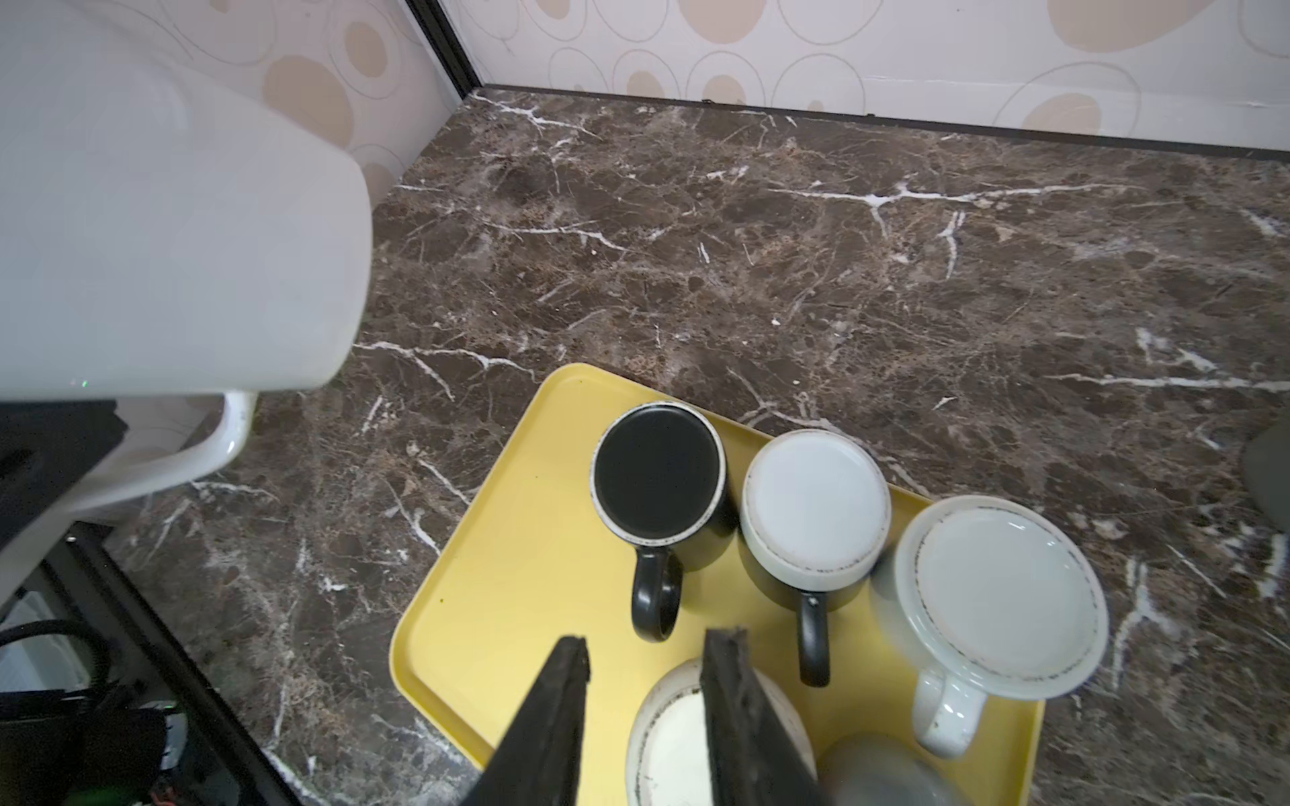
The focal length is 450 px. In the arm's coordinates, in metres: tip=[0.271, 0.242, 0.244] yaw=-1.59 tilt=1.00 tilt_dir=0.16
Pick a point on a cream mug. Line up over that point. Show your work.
Cream mug: at (670, 740)
Where the gripper would land: (737, 663)
Error right in the picture ≈ -0.024 m
Error up in the picture ≈ -0.028 m
Picture right, in the arm's axes = (cos(yaw), sin(yaw)) = (cos(-1.59), sin(-1.59)) = (-0.019, -1.000)
Picture up, in the arm's axes = (-sin(yaw), cos(yaw)) = (1.000, -0.019)
Move = error right · picture right + error up · picture up = -0.024 · (-0.019, -1.000) + (-0.028) · (1.000, -0.019) = (-0.028, 0.025) m
New position = tip + move = (0.271, 0.242) + (-0.028, 0.025) = (0.243, 0.267) m
Length of the move = √((-0.028)² + 0.025²) = 0.038 m
Lined up before the move (within 0.02 m)? 0.038 ≥ 0.02, so no
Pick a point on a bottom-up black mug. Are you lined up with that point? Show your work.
Bottom-up black mug: at (660, 477)
Where the gripper would land: (737, 663)
Error right in the picture ≈ -0.026 m
Error up in the picture ≈ 0.085 m
Picture right, in the arm's axes = (cos(yaw), sin(yaw)) = (cos(-1.59), sin(-1.59)) = (-0.019, -1.000)
Picture up, in the arm's axes = (-sin(yaw), cos(yaw)) = (1.000, -0.019)
Move = error right · picture right + error up · picture up = -0.026 · (-0.019, -1.000) + 0.085 · (1.000, -0.019) = (0.085, 0.024) m
New position = tip + move = (0.271, 0.242) + (0.085, 0.024) = (0.356, 0.266) m
Length of the move = √(0.085² + 0.024²) = 0.088 m
Lined up (within 0.02 m)? 0.088 ≥ 0.02, so no
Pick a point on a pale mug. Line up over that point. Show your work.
Pale mug: at (999, 594)
Where the gripper would land: (737, 663)
Error right in the picture ≈ 0.127 m
Error up in the picture ≈ 0.023 m
Picture right, in the arm's axes = (cos(yaw), sin(yaw)) = (cos(-1.59), sin(-1.59)) = (-0.019, -1.000)
Picture up, in the arm's axes = (-sin(yaw), cos(yaw)) = (1.000, -0.019)
Move = error right · picture right + error up · picture up = 0.127 · (-0.019, -1.000) + 0.023 · (1.000, -0.019) = (0.021, -0.127) m
New position = tip + move = (0.271, 0.242) + (0.021, -0.127) = (0.292, 0.115) m
Length of the move = √(0.021² + (-0.127)²) = 0.129 m
Lined up before the move (within 0.02 m)? 0.129 ≥ 0.02, so no
